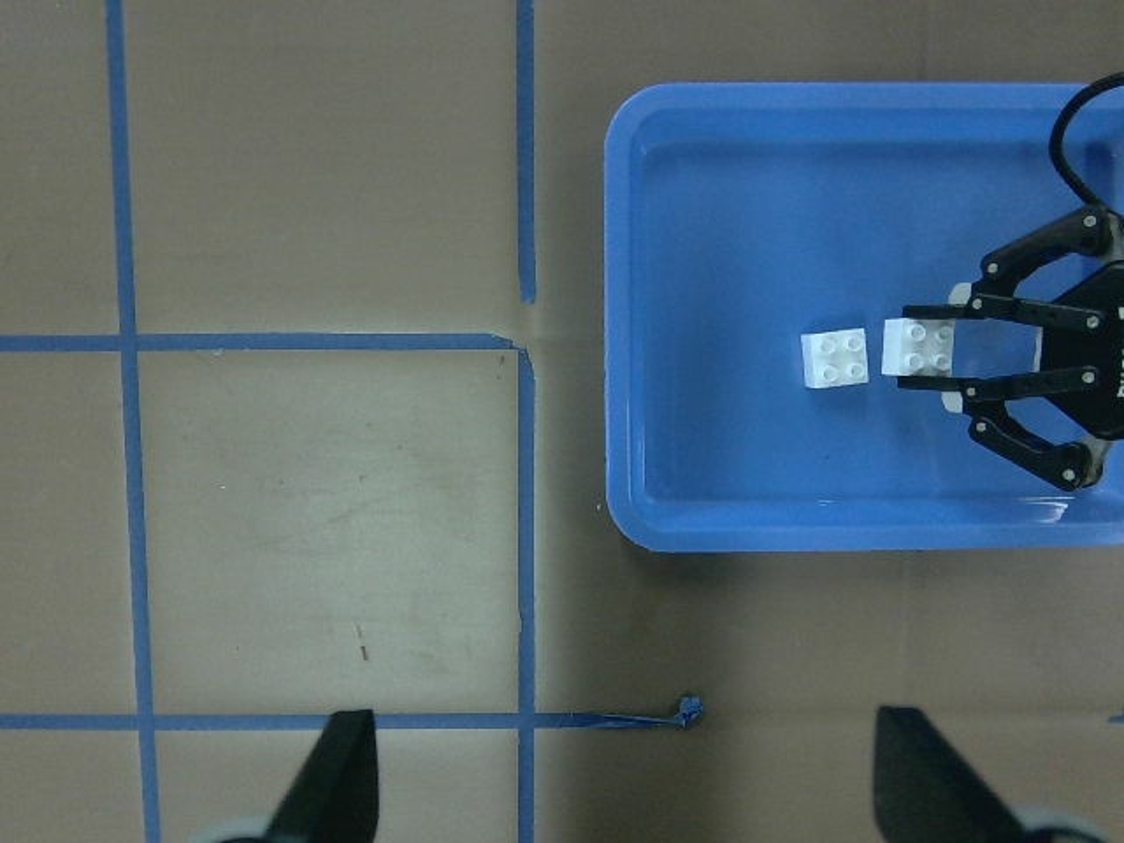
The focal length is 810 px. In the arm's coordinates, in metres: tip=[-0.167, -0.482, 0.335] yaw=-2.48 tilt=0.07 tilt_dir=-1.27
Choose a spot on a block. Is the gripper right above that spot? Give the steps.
Block: at (833, 355)
Spot straight below the gripper: (579, 489)
Error right in the image ≈ 0.151 m
Error up in the image ≈ 0.078 m
Image right, in the arm's axes = (cos(yaw), sin(yaw)) = (cos(-2.48), sin(-2.48)) = (-0.789, -0.614)
Image up, in the arm's axes = (-sin(yaw), cos(yaw)) = (0.614, -0.789)
Move = error right * image right + error up * image up = 0.151 * (-0.789, -0.614) + 0.078 * (0.614, -0.789) = (-0.071, -0.154) m
Target = tip + move = (-0.167, -0.482) + (-0.071, -0.154) = (-0.238, -0.636) m
Distance to move = sqrt((-0.071)^2 + (-0.154)^2) = 0.170 m
Lined up (within 0.02 m)? 0.170 >= 0.02, so no
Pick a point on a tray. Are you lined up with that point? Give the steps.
Tray: at (778, 211)
Spot straight below the gripper: (579, 489)
Error right in the image ≈ 0.124 m
Error up in the image ≈ 0.166 m
Image right, in the arm's axes = (cos(yaw), sin(yaw)) = (cos(-2.48), sin(-2.48)) = (-0.789, -0.614)
Image up, in the arm's axes = (-sin(yaw), cos(yaw)) = (0.614, -0.789)
Move = error right * image right + error up * image up = 0.124 * (-0.789, -0.614) + 0.166 * (0.614, -0.789) = (0.004, -0.207) m
Target = tip + move = (-0.167, -0.482) + (0.004, -0.207) = (-0.163, -0.689) m
Distance to move = sqrt(0.004^2 + (-0.207)^2) = 0.207 m
Lined up (within 0.02 m)? 0.207 >= 0.02, so no
